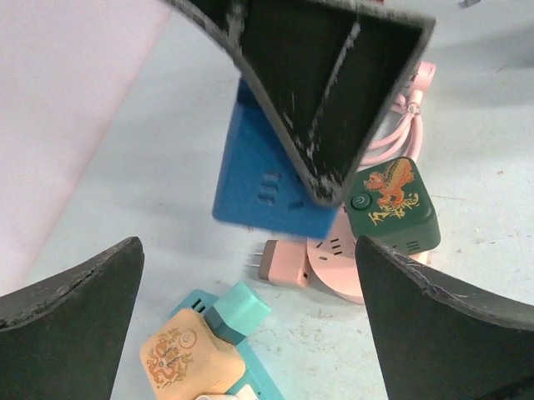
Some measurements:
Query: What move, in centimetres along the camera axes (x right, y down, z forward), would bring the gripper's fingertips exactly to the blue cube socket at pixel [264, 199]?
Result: 0.6, -1.8, 1.4
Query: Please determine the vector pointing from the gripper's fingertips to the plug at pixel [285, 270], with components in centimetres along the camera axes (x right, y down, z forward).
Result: 3.1, 4.7, 18.6
